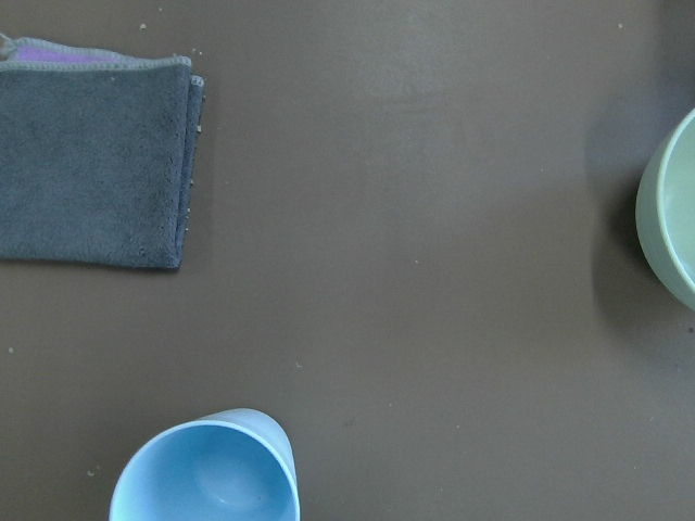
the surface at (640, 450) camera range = 11.5 in.
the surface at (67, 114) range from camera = 11.6 in.
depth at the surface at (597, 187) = 12.1 in.
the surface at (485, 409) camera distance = 11.5 in.
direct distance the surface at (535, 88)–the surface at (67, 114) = 11.1 in.
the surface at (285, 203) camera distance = 11.9 in.
